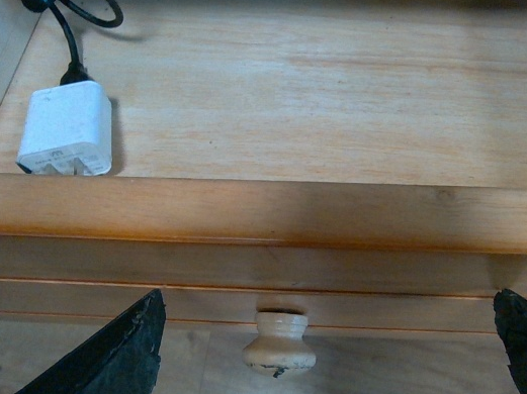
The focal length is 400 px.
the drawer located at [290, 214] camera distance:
8.1 cm
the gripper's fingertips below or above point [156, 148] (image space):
below
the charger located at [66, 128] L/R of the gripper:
left
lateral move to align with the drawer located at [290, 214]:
left: 0.8 cm
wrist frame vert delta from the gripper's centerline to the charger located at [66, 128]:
up: 1.0 cm
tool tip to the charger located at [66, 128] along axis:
9.9 cm
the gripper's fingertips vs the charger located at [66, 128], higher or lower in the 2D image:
lower
